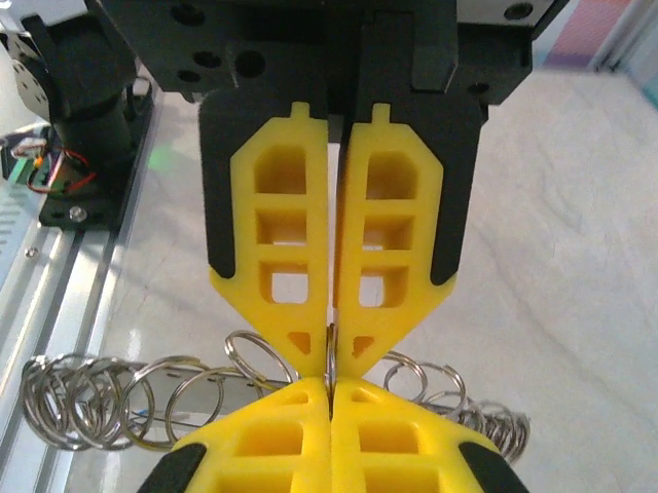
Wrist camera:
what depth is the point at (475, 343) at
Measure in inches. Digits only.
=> 13.6
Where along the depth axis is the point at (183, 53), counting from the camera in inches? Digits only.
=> 3.6
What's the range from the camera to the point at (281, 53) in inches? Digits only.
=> 3.1
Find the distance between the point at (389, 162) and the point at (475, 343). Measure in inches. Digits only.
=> 11.9
